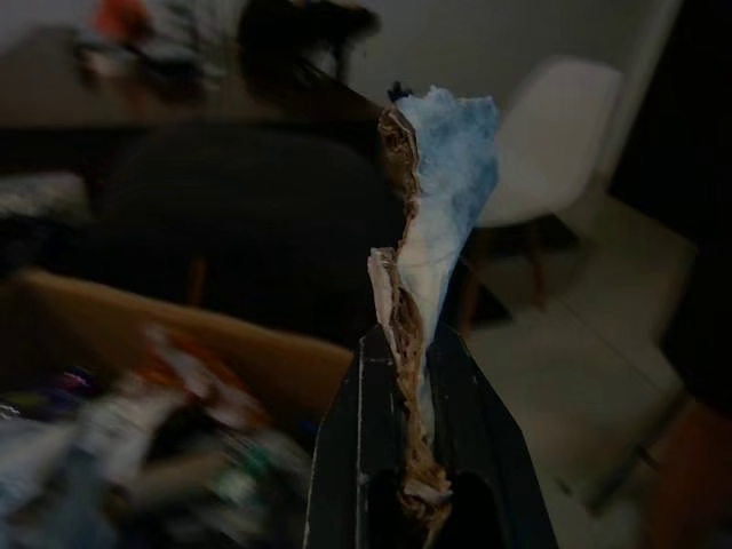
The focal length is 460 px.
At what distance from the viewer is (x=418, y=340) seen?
0.276ft

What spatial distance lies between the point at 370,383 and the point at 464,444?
0.70 inches

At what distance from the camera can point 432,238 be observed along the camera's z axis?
0.093 metres

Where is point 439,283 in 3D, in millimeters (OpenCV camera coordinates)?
(14, 3, 88)

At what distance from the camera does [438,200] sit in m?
0.099

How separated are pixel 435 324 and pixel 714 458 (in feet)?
3.255

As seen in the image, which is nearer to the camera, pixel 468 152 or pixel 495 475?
pixel 495 475

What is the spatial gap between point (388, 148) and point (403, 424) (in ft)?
0.212

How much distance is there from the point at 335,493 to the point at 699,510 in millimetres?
1056

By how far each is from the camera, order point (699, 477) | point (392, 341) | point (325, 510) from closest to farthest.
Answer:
point (325, 510) → point (392, 341) → point (699, 477)

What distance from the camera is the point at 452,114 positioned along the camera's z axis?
11.3 cm

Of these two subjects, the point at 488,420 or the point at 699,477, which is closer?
the point at 488,420

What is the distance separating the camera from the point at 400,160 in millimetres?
107

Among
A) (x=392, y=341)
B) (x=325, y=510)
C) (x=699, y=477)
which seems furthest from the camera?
(x=699, y=477)

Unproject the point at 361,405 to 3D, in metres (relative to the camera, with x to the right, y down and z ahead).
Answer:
(-0.001, 0.022, 0.073)

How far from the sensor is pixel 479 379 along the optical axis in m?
0.079

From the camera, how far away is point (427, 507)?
0.216ft

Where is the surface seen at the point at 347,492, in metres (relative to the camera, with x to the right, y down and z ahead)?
(-0.003, 0.030, 0.062)

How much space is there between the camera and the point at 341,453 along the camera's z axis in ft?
0.219

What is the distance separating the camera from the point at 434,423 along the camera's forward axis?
7.4cm
